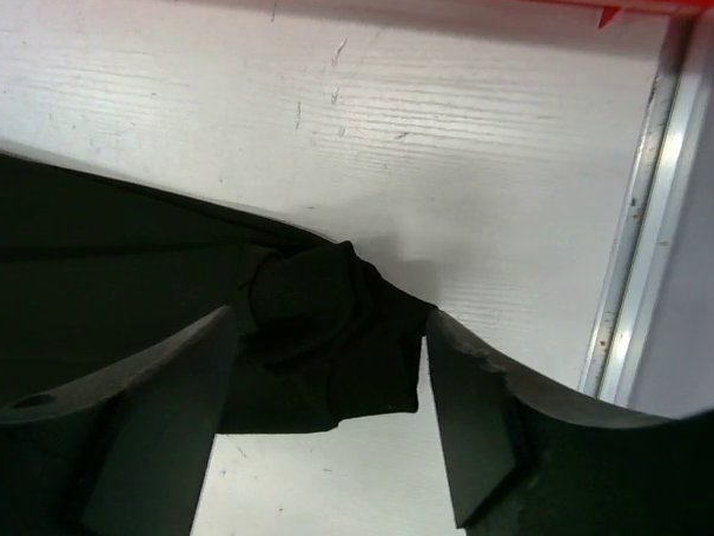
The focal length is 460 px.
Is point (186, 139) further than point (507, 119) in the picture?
Yes

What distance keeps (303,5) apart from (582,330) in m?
0.247

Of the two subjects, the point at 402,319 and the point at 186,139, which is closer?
the point at 402,319

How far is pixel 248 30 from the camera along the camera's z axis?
0.268 meters

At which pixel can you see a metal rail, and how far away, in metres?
[645,216], 0.255 metres

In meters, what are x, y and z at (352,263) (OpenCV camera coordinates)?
(-0.002, -0.002, 0.238)

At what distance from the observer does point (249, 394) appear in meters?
0.286

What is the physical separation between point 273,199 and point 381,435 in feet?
0.568

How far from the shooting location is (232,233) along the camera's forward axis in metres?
0.287

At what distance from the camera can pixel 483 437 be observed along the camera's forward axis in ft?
0.305

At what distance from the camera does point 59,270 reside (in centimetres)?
31.7

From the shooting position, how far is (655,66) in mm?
234

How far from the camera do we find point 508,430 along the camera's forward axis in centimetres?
8.0

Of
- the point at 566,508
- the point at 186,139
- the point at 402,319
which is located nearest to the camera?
the point at 566,508

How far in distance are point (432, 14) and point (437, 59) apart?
23 mm

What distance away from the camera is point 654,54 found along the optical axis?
23.3cm

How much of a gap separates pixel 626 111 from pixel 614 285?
0.312 feet

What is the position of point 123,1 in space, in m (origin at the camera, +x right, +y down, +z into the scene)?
(-0.144, -0.164, 0.279)
